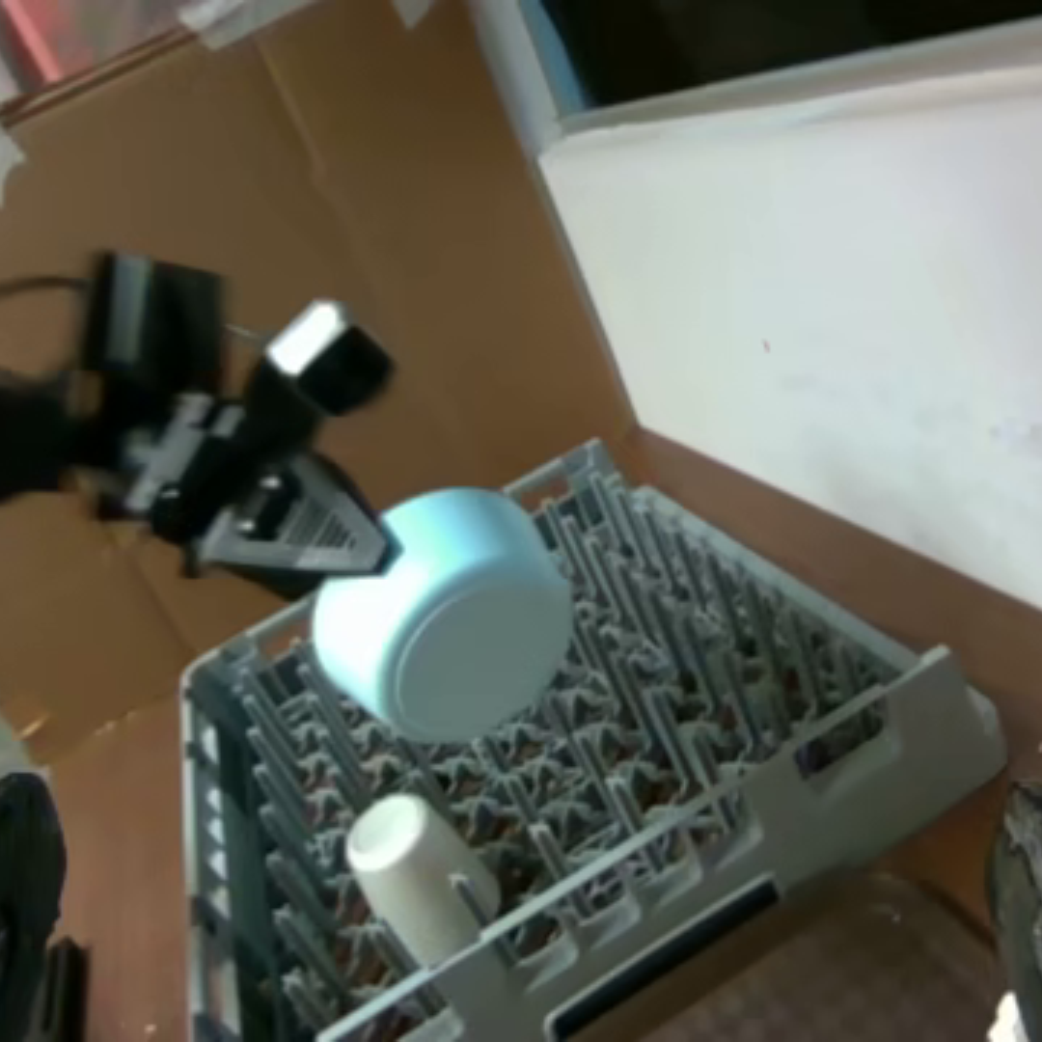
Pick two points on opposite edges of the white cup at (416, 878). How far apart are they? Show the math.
True size: about 6.6 cm
Endpoints: (377, 915), (462, 837)
Size in the image = sqrt((462 - 377)^2 + (915 - 837)^2) = 115 px
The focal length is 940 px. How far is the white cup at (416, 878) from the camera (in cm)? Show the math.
Depth = focal length * true size / size in the image = 940 * 6.6 / 115 = 53.9 cm
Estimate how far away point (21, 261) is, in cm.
90.9
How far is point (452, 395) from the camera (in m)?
1.082
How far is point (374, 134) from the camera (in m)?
0.978
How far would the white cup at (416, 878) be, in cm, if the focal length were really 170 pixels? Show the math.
Depth = focal length * true size / size in the image = 170 * 6.6 / 115 = 9.8 cm
